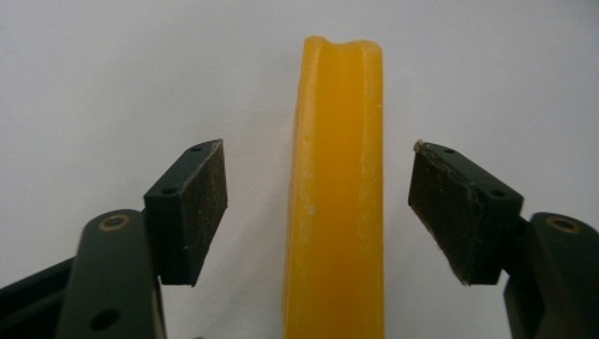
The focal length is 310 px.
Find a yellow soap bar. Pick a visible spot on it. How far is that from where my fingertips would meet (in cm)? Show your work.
Where the fingertips would meet: pixel (313, 156), depth ≈ 10.8 cm
Yellow soap bar: pixel (334, 307), depth ≈ 9.6 cm
Ahead = object depth - fingertip depth = 9.6 - 10.8 = -1.2 cm
Right of the fingertips ≈ 0.6 cm
Down from the fingertips ≈ 4.8 cm
Total distance = √(ahead² + right² + down²) = √((-1.2)² + 0.6² + 4.8²) = 5.0 cm
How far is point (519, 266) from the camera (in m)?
0.070
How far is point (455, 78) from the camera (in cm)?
18.8
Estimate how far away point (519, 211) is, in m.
0.071
